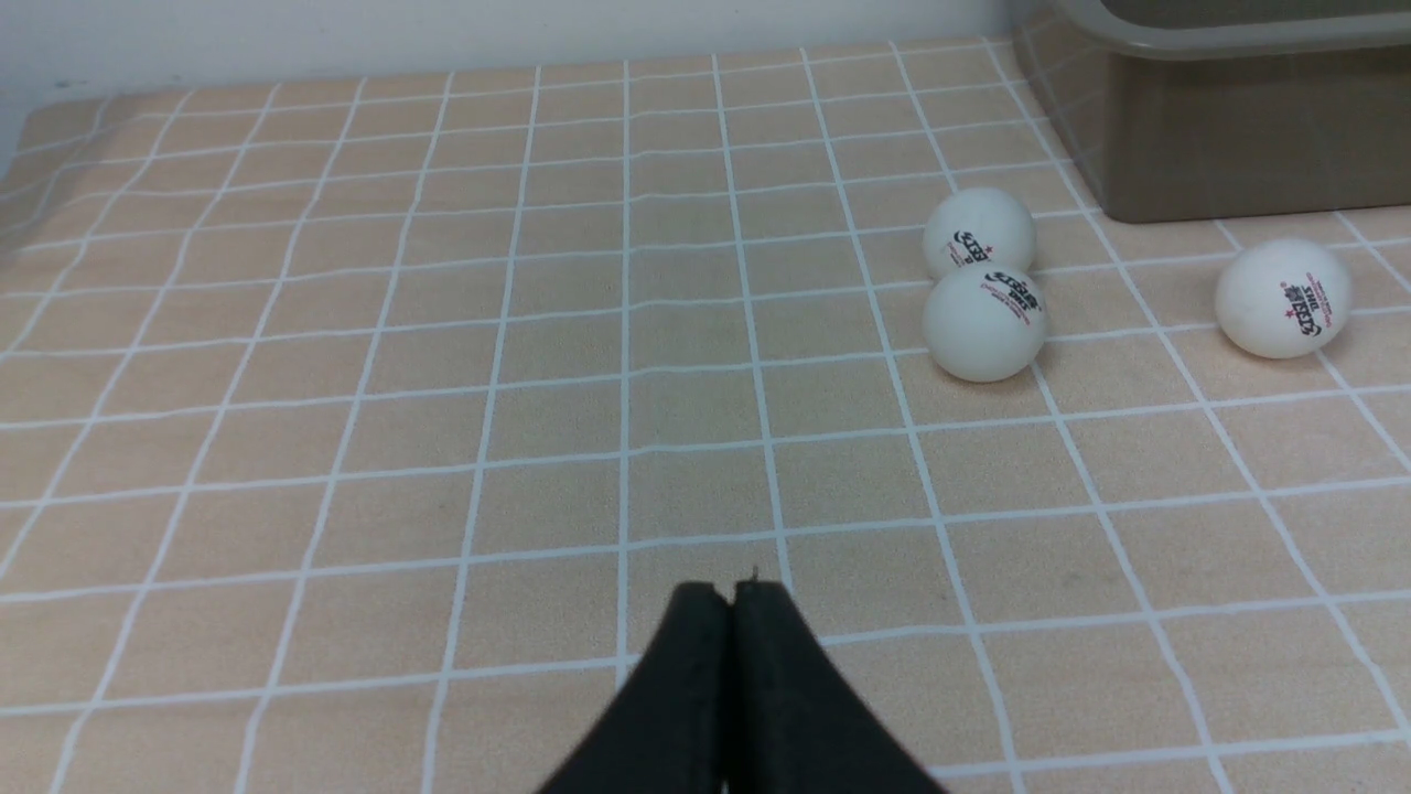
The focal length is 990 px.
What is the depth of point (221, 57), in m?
0.554
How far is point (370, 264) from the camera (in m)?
0.415
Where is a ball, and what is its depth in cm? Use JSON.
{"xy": [1285, 282], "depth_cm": 31.7}
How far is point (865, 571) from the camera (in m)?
0.287
